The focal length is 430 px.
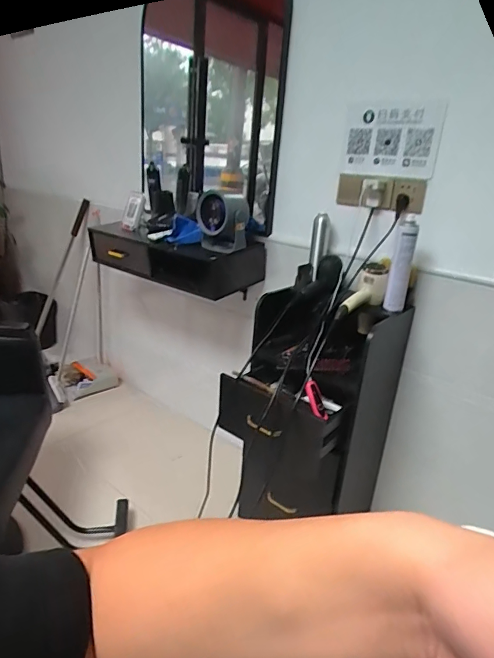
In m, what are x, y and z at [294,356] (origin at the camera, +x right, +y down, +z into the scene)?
(0.125, 0.073, 1.133)

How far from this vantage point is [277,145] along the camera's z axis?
4.615ft

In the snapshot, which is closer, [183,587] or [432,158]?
[183,587]

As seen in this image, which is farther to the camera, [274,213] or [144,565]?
[274,213]

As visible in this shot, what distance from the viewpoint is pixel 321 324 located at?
1.12m

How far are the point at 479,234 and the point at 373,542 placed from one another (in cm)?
108.9

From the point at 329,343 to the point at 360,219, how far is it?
362 millimetres

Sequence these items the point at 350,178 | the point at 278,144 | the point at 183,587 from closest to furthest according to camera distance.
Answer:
the point at 183,587, the point at 350,178, the point at 278,144

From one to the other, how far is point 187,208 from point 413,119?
1.03 m

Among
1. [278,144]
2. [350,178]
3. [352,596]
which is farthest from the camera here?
[278,144]

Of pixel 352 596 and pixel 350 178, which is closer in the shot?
pixel 352 596

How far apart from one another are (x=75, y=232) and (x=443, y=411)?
1.72m

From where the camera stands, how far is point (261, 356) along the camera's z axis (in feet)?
4.16

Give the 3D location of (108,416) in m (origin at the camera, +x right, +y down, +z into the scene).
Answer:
(-0.591, 0.373, 1.830)

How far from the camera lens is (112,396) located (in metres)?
2.05

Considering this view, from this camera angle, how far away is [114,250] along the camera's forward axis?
62.85 inches

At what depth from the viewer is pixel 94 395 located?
2.04 metres

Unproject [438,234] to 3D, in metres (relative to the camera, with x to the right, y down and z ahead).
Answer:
(0.509, -0.251, 1.141)

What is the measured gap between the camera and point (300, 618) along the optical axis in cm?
18.5

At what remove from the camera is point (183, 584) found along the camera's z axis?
0.23 meters

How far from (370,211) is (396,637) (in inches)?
46.73

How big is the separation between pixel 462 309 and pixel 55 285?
208.1cm

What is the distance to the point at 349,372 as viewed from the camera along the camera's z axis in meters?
1.12
